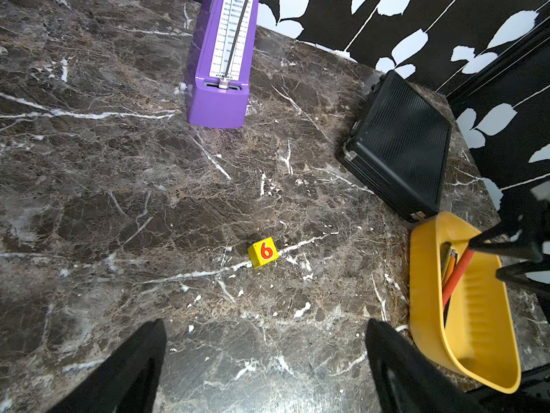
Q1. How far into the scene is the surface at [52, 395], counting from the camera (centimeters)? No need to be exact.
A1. 21 cm

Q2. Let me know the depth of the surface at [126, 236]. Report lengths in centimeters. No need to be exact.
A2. 27 cm

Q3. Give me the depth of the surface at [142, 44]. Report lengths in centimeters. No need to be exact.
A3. 37 cm

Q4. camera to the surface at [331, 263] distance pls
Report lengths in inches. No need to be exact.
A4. 14 in

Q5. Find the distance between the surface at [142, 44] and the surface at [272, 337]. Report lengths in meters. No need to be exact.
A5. 0.47 m

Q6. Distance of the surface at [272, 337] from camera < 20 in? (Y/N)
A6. Y

